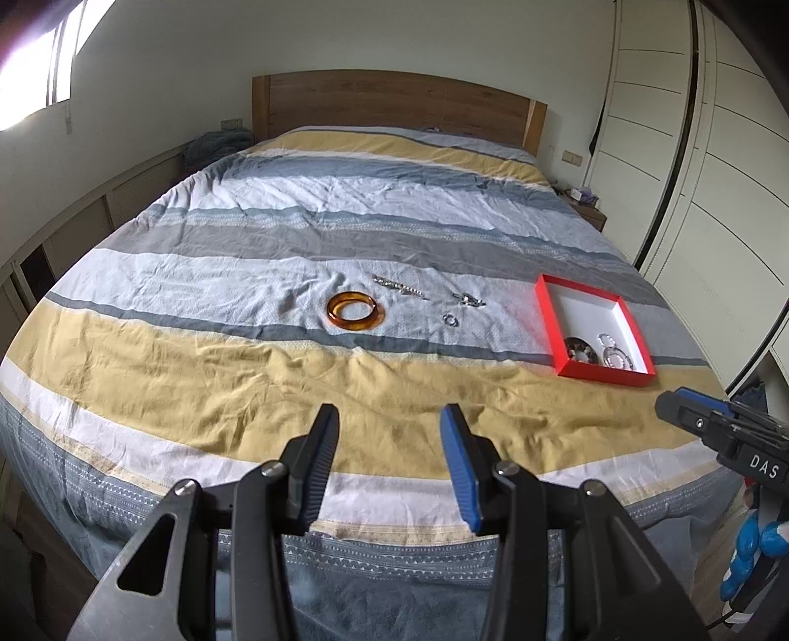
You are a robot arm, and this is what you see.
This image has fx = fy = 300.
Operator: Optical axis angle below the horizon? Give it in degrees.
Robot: 42 degrees
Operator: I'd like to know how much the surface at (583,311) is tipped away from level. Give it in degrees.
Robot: 6 degrees
